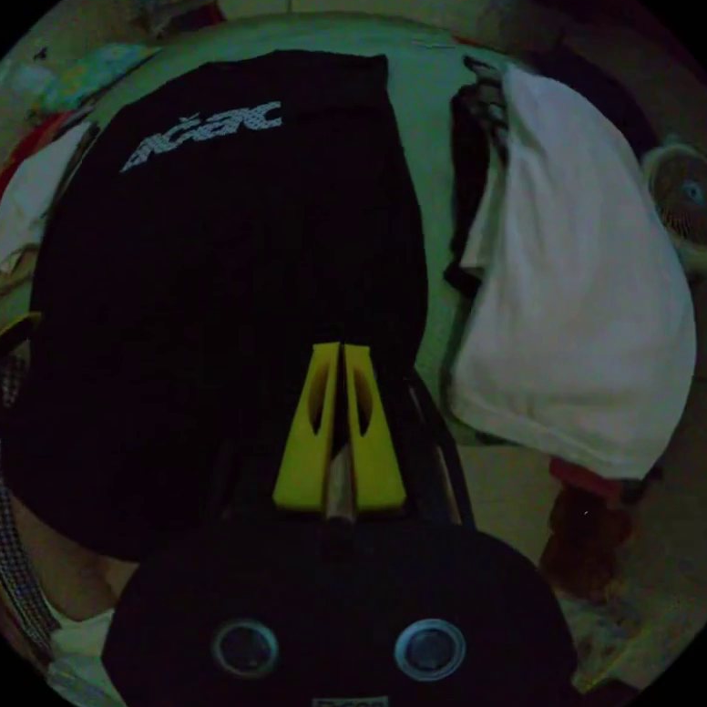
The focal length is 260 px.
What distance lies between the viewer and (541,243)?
0.198 metres

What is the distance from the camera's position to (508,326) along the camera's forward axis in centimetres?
21.7

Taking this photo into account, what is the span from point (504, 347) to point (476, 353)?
0.028 metres

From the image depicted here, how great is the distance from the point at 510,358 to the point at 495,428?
3.04 inches

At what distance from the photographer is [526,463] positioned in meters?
0.960

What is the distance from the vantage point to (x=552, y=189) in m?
0.187

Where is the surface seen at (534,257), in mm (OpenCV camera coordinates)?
(174, -93, 202)

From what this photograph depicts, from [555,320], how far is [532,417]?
10.1 cm

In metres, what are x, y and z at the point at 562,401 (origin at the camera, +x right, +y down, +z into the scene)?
(0.211, 0.047, 0.206)

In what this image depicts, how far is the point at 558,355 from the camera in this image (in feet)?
0.650

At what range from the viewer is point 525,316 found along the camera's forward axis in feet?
0.683

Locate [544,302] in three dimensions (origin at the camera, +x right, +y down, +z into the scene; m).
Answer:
(0.179, -0.049, 0.200)

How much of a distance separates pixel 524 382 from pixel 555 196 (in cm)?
19.6

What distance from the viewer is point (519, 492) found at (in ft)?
3.129

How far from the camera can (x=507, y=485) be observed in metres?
0.945

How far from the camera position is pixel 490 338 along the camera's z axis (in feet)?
0.742
